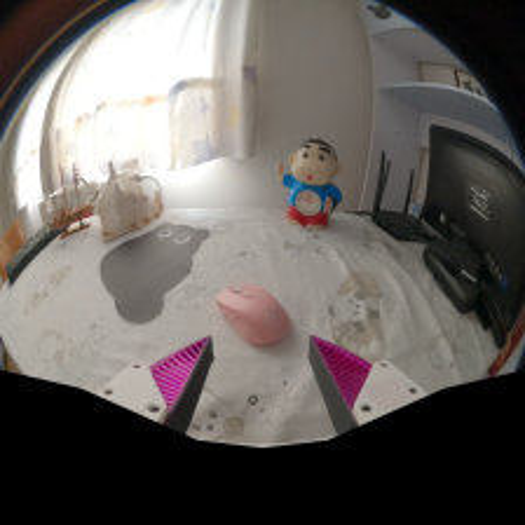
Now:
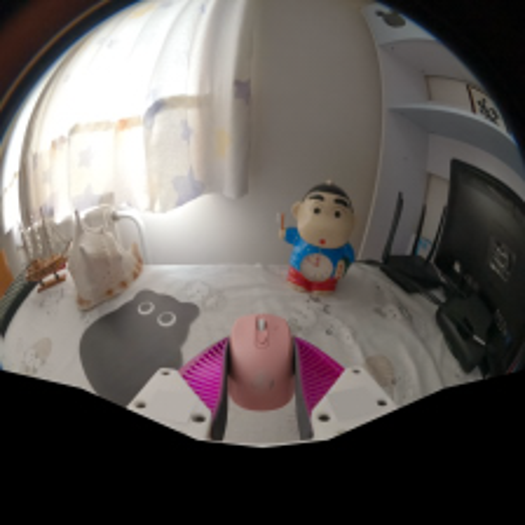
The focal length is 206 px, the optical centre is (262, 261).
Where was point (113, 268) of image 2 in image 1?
[139, 206]
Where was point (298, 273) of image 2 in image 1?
[294, 209]
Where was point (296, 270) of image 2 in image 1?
[292, 207]
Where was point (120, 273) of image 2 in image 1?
[144, 211]
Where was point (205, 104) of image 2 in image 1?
[219, 85]
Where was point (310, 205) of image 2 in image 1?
[301, 152]
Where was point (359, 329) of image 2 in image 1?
[346, 252]
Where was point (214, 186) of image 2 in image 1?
[226, 151]
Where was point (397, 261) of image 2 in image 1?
[387, 214]
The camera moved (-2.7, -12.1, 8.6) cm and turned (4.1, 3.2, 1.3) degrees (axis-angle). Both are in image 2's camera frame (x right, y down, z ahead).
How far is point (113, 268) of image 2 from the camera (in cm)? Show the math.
In image 1: (139, 206)
Lens distortion: too large to triangulate
Estimated depth: about 35.8 cm
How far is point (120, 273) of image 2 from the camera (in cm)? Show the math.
In image 1: (144, 211)
Lens distortion: too large to triangulate
Estimated depth: about 38.1 cm
